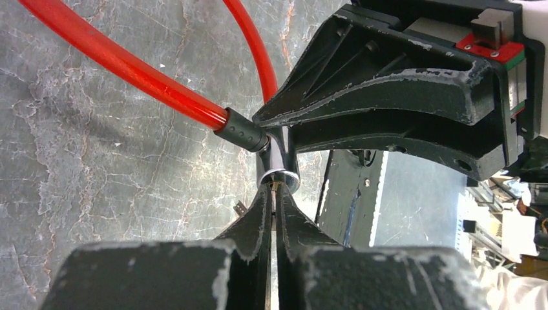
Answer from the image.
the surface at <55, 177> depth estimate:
18 cm
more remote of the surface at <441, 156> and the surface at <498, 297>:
The surface at <498, 297>
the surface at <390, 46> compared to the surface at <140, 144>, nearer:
The surface at <390, 46>
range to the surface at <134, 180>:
21 cm
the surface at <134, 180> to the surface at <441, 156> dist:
20 cm
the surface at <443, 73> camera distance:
9 cm
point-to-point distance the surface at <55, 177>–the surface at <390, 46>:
21 cm
